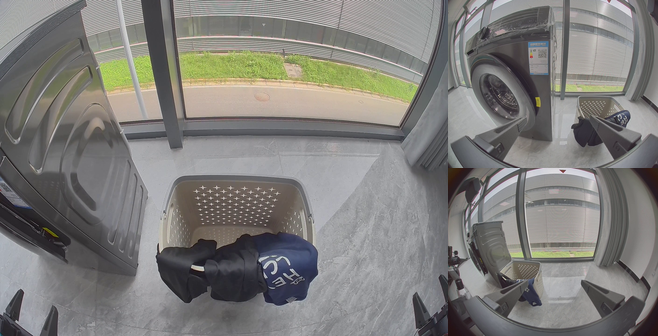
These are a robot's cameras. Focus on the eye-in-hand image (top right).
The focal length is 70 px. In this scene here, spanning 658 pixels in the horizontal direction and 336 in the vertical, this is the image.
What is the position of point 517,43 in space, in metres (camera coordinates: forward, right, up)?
(0.186, -0.117, 0.133)

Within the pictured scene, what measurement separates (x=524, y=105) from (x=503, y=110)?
0.296 metres

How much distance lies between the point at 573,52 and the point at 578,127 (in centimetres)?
91.9

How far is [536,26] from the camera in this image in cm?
15.5

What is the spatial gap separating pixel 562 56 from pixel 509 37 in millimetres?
689

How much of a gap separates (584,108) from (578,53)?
2.492 feet

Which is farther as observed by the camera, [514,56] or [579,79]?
[579,79]

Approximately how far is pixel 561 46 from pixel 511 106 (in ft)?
2.823

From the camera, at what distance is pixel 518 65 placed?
0.719 ft

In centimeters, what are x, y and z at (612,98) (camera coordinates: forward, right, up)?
(48.5, 54.5, -13.8)

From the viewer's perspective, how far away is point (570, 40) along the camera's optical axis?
32.62 inches

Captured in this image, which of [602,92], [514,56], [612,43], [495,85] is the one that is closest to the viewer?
[514,56]

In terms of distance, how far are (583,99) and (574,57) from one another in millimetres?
657

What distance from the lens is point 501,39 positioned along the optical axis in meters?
0.178

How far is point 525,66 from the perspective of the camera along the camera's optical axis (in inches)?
8.66

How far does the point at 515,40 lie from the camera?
182 millimetres

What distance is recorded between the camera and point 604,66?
3.074 ft

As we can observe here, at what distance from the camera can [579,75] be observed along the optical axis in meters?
1.042

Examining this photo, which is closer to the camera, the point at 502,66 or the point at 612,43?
the point at 502,66

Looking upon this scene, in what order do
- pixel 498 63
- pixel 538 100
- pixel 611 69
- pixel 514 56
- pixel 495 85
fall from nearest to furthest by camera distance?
pixel 498 63 → pixel 514 56 → pixel 538 100 → pixel 495 85 → pixel 611 69

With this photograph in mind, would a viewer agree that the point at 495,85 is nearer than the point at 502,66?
No

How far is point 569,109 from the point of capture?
855 millimetres

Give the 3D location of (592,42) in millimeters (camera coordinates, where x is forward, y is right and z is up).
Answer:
(799, 579, 622)
